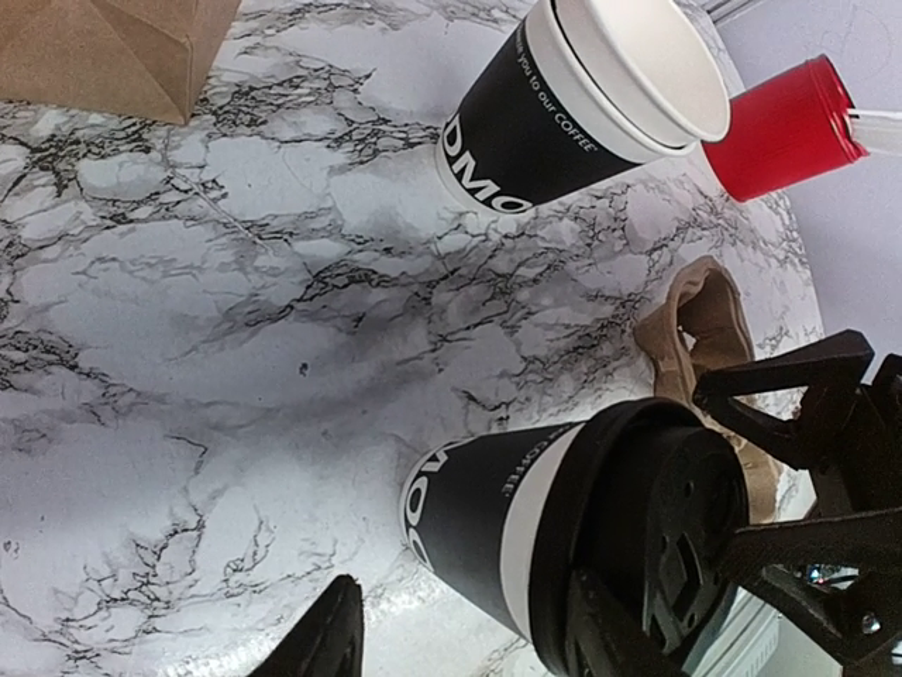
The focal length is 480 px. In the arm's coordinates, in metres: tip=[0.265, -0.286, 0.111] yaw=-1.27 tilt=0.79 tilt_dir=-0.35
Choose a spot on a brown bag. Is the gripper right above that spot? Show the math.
Brown bag: at (130, 57)
Going straight down, the gripper lands at: (331, 517)
Offset right in the picture ≈ -0.102 m
Offset up in the picture ≈ 0.165 m
Picture right, in the arm's axes = (cos(yaw), sin(yaw)) = (cos(-1.27), sin(-1.27)) = (0.296, -0.955)
Picture up, in the arm's axes = (-sin(yaw), cos(yaw)) = (0.955, 0.296)
Move = offset right × picture right + offset up × picture up = -0.102 × (0.296, -0.955) + 0.165 × (0.955, 0.296) = (0.127, 0.146) m
Goal = tip + move = (0.265, -0.286) + (0.127, 0.146) = (0.392, -0.140) m
Distance to move = √(0.127² + 0.146²) = 0.194 m
Lined up (within 0.02 m)? 0.194 ≥ 0.02, so no
